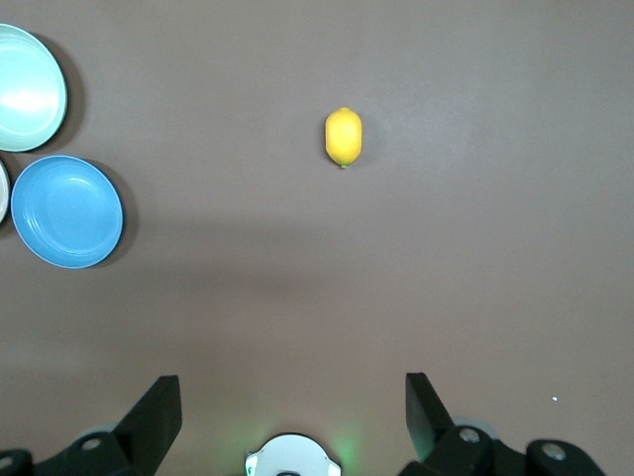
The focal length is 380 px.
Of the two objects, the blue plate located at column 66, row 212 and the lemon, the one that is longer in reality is the blue plate.
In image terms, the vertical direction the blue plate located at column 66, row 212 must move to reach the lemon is up.
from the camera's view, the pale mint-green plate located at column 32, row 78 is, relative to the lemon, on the left.
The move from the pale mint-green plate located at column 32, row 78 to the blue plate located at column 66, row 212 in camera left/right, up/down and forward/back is 31 mm right, 222 mm down and 42 mm forward.
